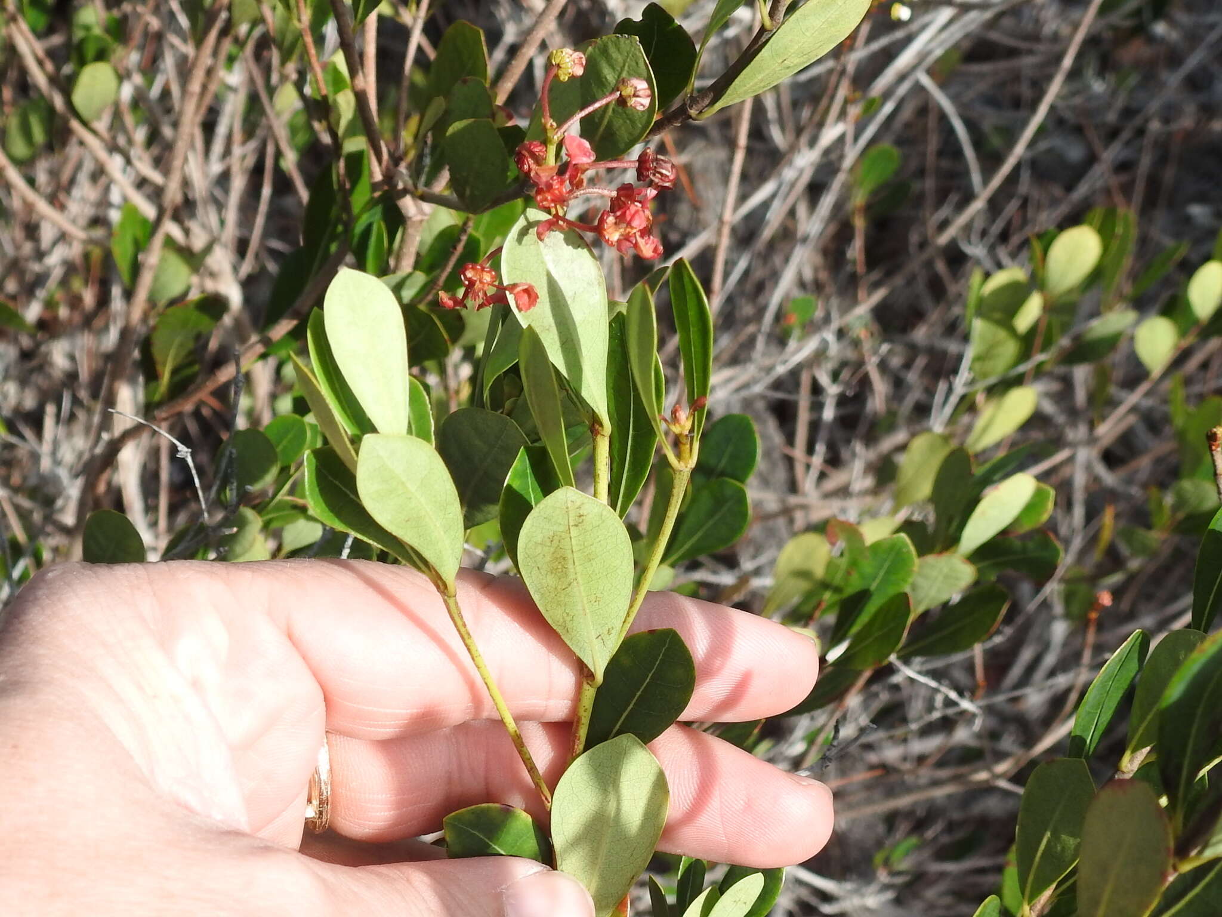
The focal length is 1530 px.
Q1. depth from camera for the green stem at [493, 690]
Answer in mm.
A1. ~184 mm

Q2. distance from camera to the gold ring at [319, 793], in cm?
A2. ~24.6 cm

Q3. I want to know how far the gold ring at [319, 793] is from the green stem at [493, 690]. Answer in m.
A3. ~0.074 m

